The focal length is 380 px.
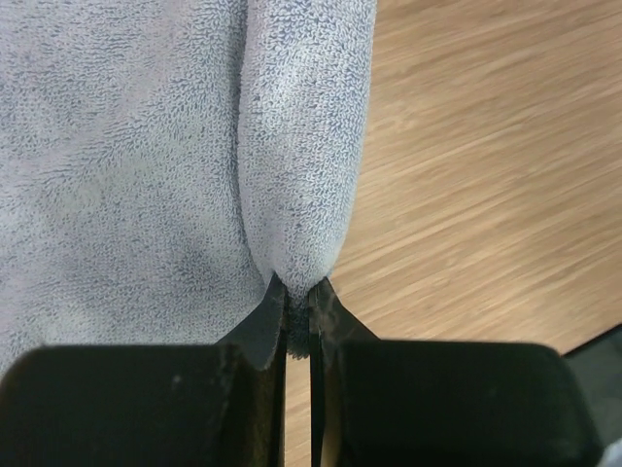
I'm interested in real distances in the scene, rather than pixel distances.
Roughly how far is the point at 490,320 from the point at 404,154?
0.121 m

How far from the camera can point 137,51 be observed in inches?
4.96

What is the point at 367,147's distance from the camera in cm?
17.5

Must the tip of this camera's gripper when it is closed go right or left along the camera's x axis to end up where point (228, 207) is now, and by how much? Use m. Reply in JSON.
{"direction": "left", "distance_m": 0.027}

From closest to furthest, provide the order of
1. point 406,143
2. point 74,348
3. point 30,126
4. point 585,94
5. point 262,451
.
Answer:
1. point 74,348
2. point 262,451
3. point 30,126
4. point 406,143
5. point 585,94

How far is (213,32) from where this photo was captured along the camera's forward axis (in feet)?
0.408

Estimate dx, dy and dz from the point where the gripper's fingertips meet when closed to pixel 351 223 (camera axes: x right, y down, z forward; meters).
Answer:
(0.022, -0.024, 0.035)

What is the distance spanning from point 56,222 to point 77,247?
11 millimetres

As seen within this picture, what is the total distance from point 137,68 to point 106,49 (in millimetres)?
11

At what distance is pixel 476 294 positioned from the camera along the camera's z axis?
22.1cm

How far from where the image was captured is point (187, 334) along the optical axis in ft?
0.503

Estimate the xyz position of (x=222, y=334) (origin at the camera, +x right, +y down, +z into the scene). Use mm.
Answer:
(-36, 40, 154)

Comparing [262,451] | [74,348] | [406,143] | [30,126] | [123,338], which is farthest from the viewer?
[406,143]

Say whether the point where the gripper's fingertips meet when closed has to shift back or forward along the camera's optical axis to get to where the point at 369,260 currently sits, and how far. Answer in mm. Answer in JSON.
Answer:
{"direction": "forward", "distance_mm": 43}

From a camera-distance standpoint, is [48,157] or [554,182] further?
[554,182]

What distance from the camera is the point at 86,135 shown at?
0.425 ft

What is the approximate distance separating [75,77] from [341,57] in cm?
8.8

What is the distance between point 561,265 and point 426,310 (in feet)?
0.318

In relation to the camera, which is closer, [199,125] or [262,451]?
[262,451]

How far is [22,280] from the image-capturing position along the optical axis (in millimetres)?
136

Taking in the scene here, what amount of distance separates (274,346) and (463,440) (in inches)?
2.06

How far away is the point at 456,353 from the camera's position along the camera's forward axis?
0.112 ft

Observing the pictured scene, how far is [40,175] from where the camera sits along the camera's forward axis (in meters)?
0.130

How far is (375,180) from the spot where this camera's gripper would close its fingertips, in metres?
0.064

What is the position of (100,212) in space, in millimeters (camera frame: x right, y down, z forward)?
(-76, -8, 136)

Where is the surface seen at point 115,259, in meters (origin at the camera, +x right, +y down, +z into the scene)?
(-0.074, 0.009, 0.142)

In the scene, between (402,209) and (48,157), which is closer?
(48,157)
